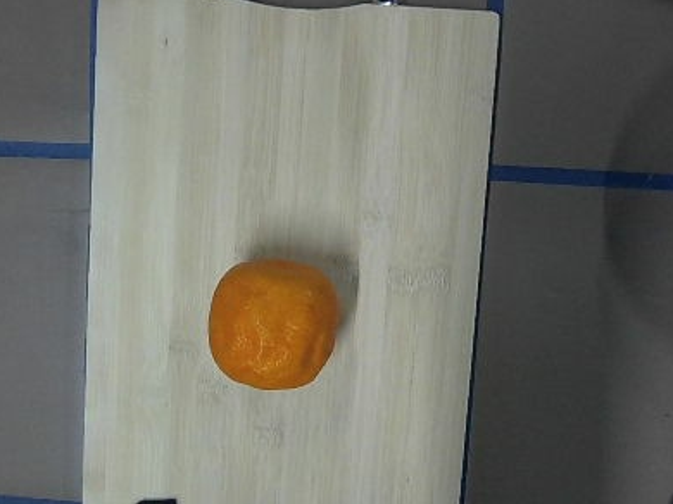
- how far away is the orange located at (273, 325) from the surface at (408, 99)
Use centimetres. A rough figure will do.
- Around 16 cm.
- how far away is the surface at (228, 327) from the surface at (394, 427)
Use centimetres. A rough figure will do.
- Around 13 cm.
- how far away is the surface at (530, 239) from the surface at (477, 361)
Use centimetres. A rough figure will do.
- Around 8 cm.
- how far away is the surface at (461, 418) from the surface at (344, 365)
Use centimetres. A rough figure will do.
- Around 8 cm.
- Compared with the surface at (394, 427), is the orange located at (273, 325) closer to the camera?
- Yes.
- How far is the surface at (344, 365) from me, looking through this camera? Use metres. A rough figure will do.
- Around 0.50 m.
